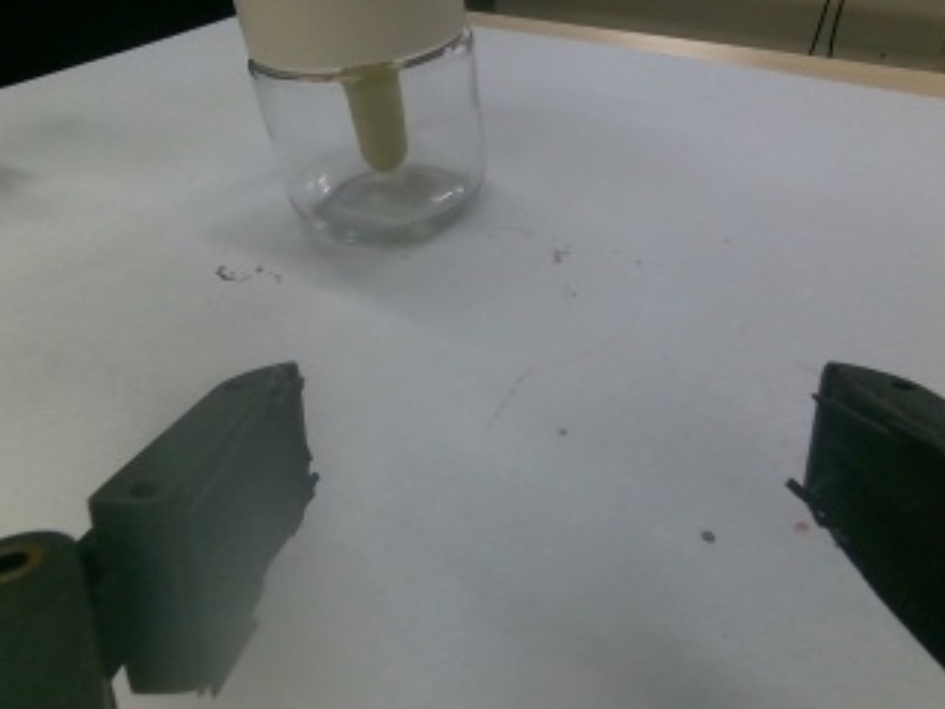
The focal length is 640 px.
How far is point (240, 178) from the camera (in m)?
0.32
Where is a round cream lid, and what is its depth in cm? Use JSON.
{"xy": [305, 36], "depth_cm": 20.4}
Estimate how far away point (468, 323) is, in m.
0.22
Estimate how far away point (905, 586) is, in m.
0.08
